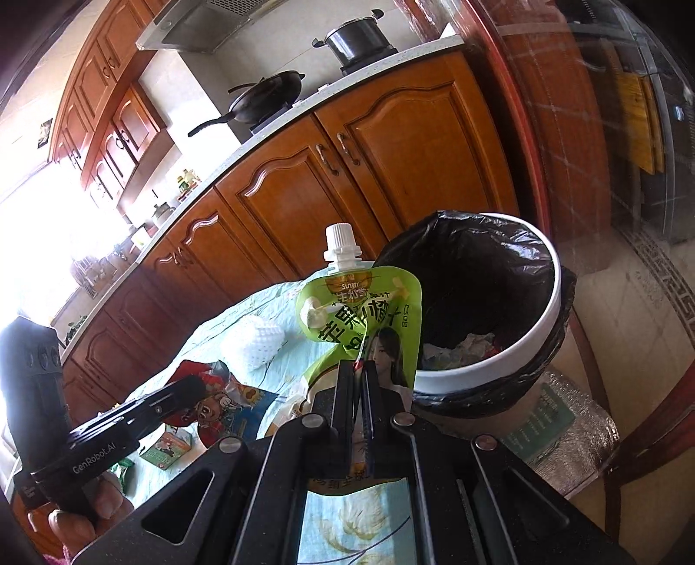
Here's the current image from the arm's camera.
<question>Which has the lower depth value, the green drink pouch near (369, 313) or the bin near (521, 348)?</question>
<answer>green drink pouch</answer>
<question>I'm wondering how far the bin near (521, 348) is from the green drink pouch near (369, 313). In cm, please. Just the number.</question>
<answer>11</answer>
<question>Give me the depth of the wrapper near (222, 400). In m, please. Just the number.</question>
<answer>0.16</answer>
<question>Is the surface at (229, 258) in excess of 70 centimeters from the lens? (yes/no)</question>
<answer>yes</answer>
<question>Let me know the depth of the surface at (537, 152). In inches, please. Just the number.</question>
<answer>18</answer>
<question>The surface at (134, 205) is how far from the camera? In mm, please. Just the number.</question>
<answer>1598</answer>
